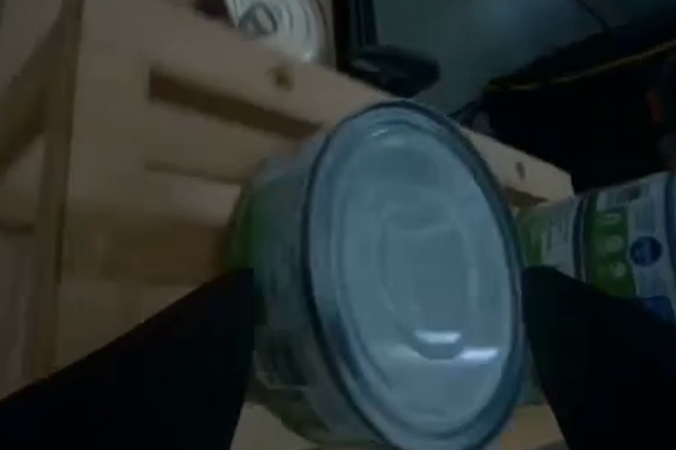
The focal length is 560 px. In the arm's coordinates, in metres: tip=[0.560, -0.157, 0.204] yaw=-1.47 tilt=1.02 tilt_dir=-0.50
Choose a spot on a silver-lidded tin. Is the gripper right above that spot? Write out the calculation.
Silver-lidded tin: pixel (388, 296)
Spot straight below the gripper: (384, 292)
Gap right in the image: about 0.001 m
Gap up in the image: about -0.001 m
Image right, in the arm's axes = (cos(yaw), sin(yaw)) = (cos(-1.47), sin(-1.47)) = (0.101, -0.995)
Image up, in the arm's axes = (-sin(yaw), cos(yaw)) = (0.995, 0.101)
Move = gap right * image right + gap up * image up = 0.001 * (0.101, -0.995) + (-0.001) * (0.995, 0.101) = (-0.001, -0.001) m
Goal = tip + move = (0.560, -0.157) + (-0.001, -0.001) = (0.559, -0.158) m
Length of the move = sqrt((-0.001)^2 + (-0.001)^2) = 0.001 m
Lined up (within 0.02 m)? 0.001 < 0.02, so yes
